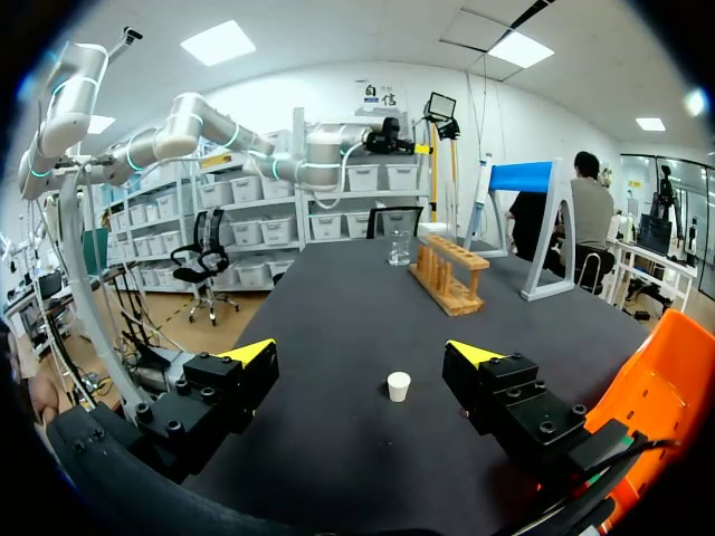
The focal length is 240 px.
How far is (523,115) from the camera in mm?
2263

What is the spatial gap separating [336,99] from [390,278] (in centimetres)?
252.5

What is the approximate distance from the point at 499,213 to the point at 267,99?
2.79m

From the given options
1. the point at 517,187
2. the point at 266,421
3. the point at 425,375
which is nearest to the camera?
the point at 266,421

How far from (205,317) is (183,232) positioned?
0.97 meters

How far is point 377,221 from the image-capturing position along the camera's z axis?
165.7cm

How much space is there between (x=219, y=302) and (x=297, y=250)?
1.02 meters

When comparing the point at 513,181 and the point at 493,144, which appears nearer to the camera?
the point at 513,181

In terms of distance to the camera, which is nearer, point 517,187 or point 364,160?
point 517,187

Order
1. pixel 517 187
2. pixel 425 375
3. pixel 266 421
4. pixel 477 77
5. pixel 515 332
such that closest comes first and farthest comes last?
1. pixel 266 421
2. pixel 425 375
3. pixel 515 332
4. pixel 517 187
5. pixel 477 77

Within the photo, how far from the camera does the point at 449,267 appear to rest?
1.213ft

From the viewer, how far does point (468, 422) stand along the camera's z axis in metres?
0.16

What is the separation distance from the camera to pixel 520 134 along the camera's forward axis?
7.716 ft

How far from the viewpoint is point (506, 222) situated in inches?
98.08

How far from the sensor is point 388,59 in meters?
2.01

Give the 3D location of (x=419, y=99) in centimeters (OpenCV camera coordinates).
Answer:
(66.6, -188.6, 222.6)

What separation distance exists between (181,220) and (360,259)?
7.675ft

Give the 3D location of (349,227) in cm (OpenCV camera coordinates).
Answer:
(-11.7, -30.5, 207.4)

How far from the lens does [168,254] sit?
6.714ft

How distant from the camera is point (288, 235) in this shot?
2.05 metres

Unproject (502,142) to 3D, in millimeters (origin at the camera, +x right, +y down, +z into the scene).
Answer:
(1819, -1553, 2390)

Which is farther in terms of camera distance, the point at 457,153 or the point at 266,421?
the point at 457,153

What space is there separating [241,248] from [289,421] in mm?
2245
